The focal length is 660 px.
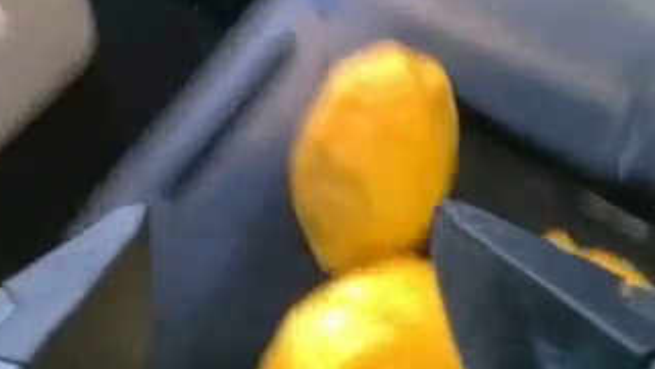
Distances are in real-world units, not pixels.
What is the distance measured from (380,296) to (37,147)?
0.144 meters

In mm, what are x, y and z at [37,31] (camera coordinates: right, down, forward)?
(-93, -49, 201)

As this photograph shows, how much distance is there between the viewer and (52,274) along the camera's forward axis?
2.94 inches

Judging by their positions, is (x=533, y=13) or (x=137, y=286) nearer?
(x=137, y=286)

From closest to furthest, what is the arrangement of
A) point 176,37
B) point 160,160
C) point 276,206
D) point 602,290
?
1. point 602,290
2. point 160,160
3. point 276,206
4. point 176,37

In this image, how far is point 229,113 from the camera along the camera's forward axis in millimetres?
175

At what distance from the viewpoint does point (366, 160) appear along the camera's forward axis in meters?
0.182

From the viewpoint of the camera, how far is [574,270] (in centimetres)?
8.5

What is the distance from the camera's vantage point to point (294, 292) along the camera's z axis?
0.710ft

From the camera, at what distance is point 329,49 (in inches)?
7.90

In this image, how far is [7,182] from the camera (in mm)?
231

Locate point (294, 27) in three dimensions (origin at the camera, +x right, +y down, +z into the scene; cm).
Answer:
(-0.9, -4.3, 17.9)

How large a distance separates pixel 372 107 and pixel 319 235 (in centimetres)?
3.8

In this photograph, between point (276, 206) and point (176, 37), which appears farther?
point (176, 37)

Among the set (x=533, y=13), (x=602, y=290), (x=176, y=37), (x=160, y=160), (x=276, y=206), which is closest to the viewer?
(x=602, y=290)

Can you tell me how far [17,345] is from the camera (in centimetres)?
6.0

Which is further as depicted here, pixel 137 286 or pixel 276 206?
pixel 276 206

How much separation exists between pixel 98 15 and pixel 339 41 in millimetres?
115

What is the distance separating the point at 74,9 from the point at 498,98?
0.467ft

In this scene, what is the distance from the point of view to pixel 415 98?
0.618ft

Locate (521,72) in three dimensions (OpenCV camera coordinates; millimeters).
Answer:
(59, -35, 211)

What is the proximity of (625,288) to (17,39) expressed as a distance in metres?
0.181
